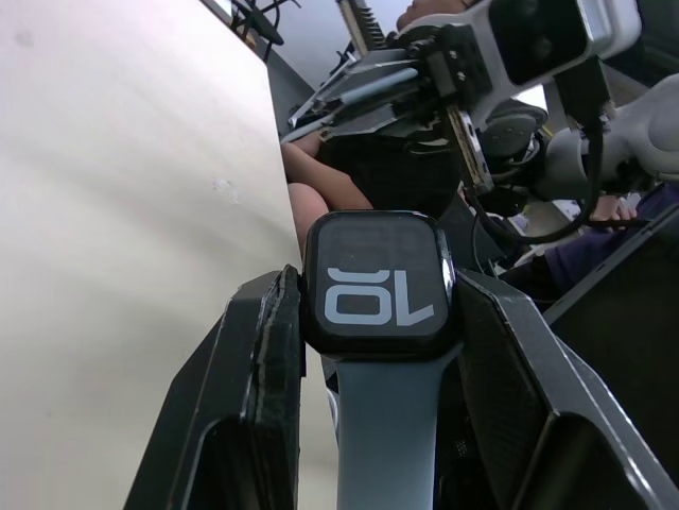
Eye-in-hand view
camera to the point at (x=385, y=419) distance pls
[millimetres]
The camera is 84mm from the point at (x=385, y=419).
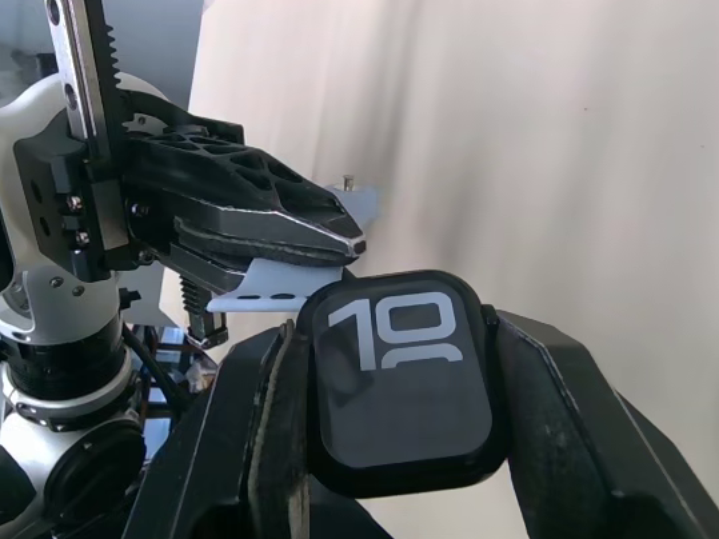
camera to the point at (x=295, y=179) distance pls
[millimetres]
The camera is 122mm from the point at (x=295, y=179).
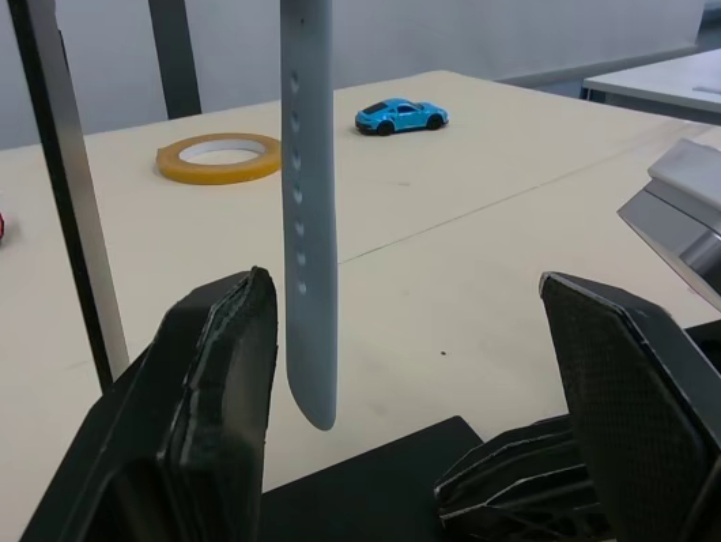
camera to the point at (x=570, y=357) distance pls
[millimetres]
The camera is 87mm from the point at (x=570, y=357).
